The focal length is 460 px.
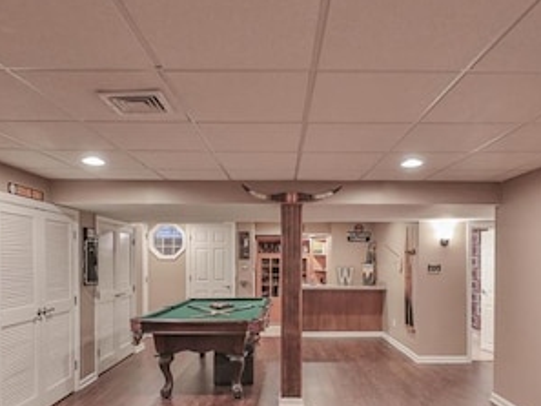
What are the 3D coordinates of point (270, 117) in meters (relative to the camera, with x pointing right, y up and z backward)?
(0.00, 0.45, -2.66)

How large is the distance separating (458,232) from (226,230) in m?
4.35

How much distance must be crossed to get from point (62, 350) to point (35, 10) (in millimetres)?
4070

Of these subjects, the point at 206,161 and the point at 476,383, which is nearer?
the point at 206,161

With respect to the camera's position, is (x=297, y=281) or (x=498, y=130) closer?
(x=498, y=130)

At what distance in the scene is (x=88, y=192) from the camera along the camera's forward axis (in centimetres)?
469

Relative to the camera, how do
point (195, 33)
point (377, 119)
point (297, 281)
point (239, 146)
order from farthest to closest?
1. point (297, 281)
2. point (239, 146)
3. point (377, 119)
4. point (195, 33)

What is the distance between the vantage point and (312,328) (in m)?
8.56

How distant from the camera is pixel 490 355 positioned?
6858 mm

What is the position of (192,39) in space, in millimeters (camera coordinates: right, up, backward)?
(-278, 566, -1762)

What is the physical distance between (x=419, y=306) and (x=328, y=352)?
1.66m

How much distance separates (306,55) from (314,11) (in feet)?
1.00

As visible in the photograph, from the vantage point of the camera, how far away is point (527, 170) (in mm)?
4137

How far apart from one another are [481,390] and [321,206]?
9.27 feet

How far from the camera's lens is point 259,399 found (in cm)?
468

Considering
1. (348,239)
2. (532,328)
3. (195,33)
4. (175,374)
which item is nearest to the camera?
(195,33)

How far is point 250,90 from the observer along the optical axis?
2243mm

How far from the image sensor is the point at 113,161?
3785mm

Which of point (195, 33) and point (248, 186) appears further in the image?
point (248, 186)

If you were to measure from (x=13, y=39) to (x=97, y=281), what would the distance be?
4373 mm

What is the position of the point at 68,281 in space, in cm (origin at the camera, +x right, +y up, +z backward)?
(-218, -87, -487)

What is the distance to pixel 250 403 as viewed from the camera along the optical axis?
455 cm

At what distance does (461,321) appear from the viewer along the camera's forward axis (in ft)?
21.4
